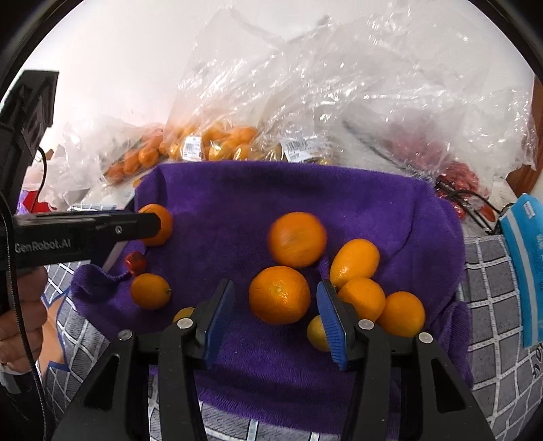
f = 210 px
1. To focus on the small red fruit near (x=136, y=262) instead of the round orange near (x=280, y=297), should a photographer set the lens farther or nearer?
Farther.
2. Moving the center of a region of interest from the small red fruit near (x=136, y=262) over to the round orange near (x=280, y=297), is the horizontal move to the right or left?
Right.
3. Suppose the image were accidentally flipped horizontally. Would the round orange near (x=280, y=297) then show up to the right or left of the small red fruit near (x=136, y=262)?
Left.
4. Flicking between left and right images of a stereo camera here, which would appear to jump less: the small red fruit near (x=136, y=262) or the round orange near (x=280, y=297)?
The small red fruit.
